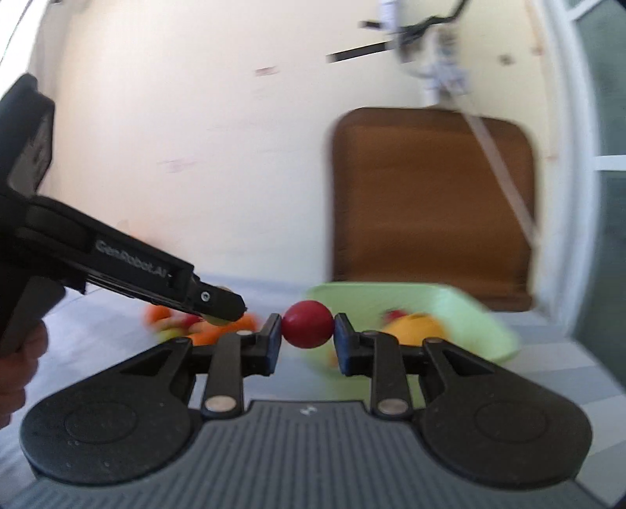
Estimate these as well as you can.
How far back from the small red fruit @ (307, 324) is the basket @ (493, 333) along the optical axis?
About 8.0 cm.
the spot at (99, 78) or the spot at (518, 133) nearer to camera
Closer: the spot at (518, 133)
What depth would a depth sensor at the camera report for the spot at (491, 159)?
Roughly 38.9 cm from the viewpoint.
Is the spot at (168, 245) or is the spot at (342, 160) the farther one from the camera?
That would be the spot at (168, 245).
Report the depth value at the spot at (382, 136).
Close to 41.8 cm.
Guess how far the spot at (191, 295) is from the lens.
Depth: 19.3 cm.
